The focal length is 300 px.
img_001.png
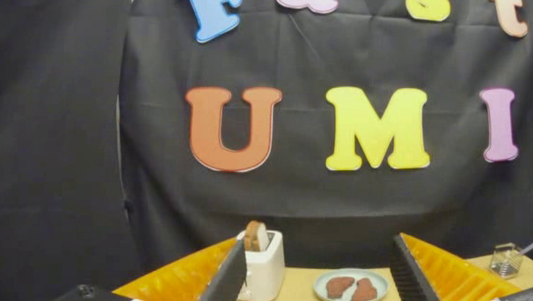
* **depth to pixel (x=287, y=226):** 900 millimeters
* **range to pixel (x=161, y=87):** 954 millimeters
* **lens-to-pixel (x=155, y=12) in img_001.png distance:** 965 millimeters
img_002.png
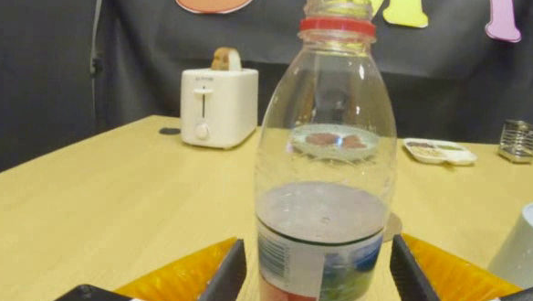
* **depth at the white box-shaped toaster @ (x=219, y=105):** 525 millimeters
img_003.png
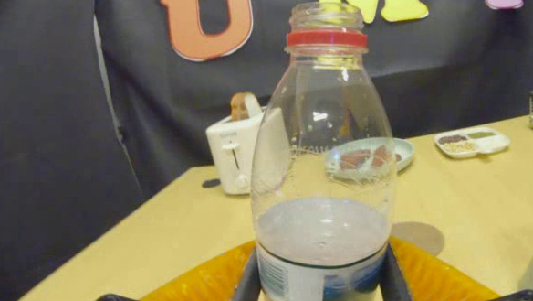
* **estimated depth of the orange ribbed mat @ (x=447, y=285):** 86 millimeters
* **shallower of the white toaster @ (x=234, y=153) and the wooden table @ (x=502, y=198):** the wooden table
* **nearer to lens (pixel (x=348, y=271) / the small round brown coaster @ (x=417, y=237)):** pixel (x=348, y=271)
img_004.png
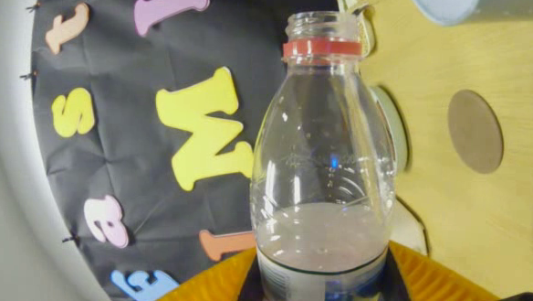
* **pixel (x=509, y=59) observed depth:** 173 millimeters
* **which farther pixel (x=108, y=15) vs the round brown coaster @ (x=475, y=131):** pixel (x=108, y=15)
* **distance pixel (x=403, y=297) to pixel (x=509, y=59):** 225 millimeters
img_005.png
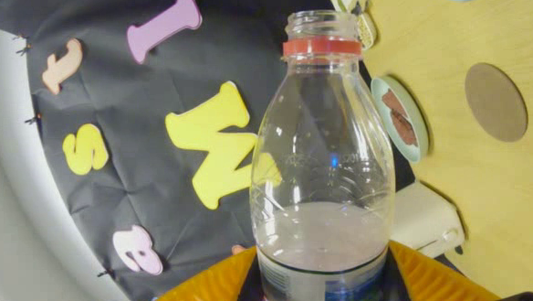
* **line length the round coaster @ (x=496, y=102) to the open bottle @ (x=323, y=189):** 259 millimeters
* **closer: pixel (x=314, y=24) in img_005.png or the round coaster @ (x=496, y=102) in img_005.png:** pixel (x=314, y=24) in img_005.png
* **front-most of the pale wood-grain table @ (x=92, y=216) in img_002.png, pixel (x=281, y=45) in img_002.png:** the pale wood-grain table @ (x=92, y=216) in img_002.png
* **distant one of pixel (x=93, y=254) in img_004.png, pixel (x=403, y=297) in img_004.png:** pixel (x=93, y=254) in img_004.png
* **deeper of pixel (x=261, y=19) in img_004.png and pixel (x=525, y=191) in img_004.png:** pixel (x=261, y=19) in img_004.png
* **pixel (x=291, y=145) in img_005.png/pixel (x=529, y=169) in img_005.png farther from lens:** pixel (x=529, y=169) in img_005.png
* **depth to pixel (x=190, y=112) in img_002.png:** 526 millimeters
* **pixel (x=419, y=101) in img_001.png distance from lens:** 849 millimeters
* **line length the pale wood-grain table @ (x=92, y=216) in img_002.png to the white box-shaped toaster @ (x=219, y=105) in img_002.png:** 320 millimeters
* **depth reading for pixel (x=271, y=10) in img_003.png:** 753 millimeters
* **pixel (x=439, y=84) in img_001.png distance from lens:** 839 millimeters
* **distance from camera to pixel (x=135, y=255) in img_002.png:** 235 millimeters
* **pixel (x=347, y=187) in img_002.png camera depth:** 106 millimeters
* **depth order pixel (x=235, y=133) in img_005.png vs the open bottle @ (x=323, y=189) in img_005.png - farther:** pixel (x=235, y=133) in img_005.png
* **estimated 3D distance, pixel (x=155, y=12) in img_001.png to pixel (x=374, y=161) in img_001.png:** 993 millimeters
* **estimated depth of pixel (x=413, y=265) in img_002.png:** 107 millimeters
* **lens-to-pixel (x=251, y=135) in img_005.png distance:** 833 millimeters
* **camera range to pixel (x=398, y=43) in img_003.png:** 701 millimeters
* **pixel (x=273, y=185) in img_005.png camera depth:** 106 millimeters
